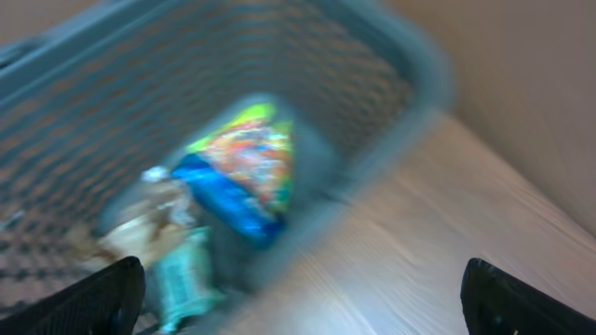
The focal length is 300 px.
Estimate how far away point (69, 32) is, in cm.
27.9
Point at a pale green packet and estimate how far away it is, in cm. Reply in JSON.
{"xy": [189, 297], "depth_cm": 39.1}
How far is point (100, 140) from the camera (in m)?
0.376
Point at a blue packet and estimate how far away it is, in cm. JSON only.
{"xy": [222, 196], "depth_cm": 44.5}
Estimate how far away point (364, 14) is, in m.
0.289
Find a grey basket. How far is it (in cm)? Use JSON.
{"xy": [123, 84], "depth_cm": 34.9}
